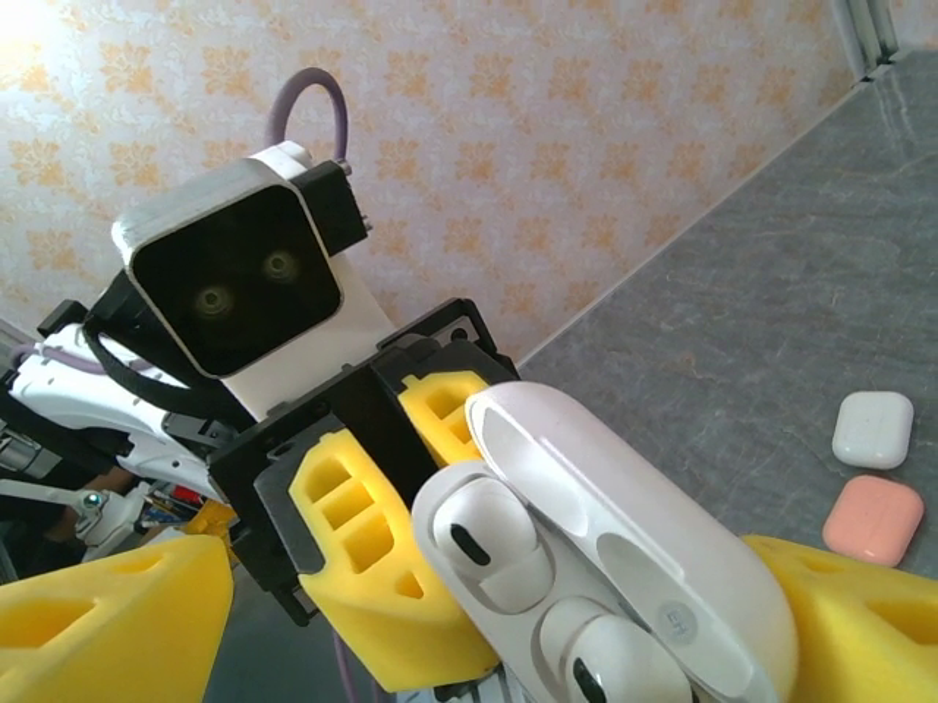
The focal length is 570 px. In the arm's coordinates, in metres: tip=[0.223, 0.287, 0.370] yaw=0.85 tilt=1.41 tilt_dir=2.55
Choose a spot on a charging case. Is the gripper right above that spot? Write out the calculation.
Charging case: pixel (645, 586)
Going straight down, the gripper lands at: (477, 562)
Error right in the image ≈ 0.026 m
Error up in the image ≈ -0.011 m
Image right, in the arm's axes = (cos(yaw), sin(yaw)) = (cos(0.85), sin(0.85)) = (0.660, 0.751)
Image up, in the arm's axes = (-sin(yaw), cos(yaw)) = (-0.751, 0.660)
Move = error right × image right + error up × image up = 0.026 × (0.660, 0.751) + (-0.011) × (-0.751, 0.660) = (0.025, 0.012) m
New position = tip + move = (0.223, 0.287) + (0.025, 0.012) = (0.248, 0.299) m
Length of the move = √(0.025² + 0.012²) = 0.028 m
Lined up (within 0.02 m)? 0.028 ≥ 0.02, so no
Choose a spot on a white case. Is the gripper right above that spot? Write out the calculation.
White case: pixel (872, 429)
Going straight down, the gripper lands at: (477, 562)
Error right in the image ≈ 0.099 m
Error up in the image ≈ 0.227 m
Image right, in the arm's axes = (cos(yaw), sin(yaw)) = (cos(0.85), sin(0.85)) = (0.660, 0.751)
Image up, in the arm's axes = (-sin(yaw), cos(yaw)) = (-0.751, 0.660)
Move = error right × image right + error up × image up = 0.099 × (0.660, 0.751) + 0.227 × (-0.751, 0.660) = (-0.105, 0.224) m
New position = tip + move = (0.223, 0.287) + (-0.105, 0.224) = (0.118, 0.511) m
Length of the move = √((-0.105)² + 0.224²) = 0.247 m
Lined up (within 0.02 m)? 0.247 ≥ 0.02, so no
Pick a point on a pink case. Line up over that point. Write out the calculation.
Pink case: pixel (872, 517)
Going straight down, the gripper lands at: (477, 562)
Error right in the image ≈ 0.068 m
Error up in the image ≈ 0.169 m
Image right, in the arm's axes = (cos(yaw), sin(yaw)) = (cos(0.85), sin(0.85)) = (0.660, 0.751)
Image up, in the arm's axes = (-sin(yaw), cos(yaw)) = (-0.751, 0.660)
Move = error right × image right + error up × image up = 0.068 × (0.660, 0.751) + 0.169 × (-0.751, 0.660) = (-0.082, 0.163) m
New position = tip + move = (0.223, 0.287) + (-0.082, 0.163) = (0.141, 0.450) m
Length of the move = √((-0.082)² + 0.163²) = 0.182 m
Lined up already (within 0.02 m)? 0.182 ≥ 0.02, so no
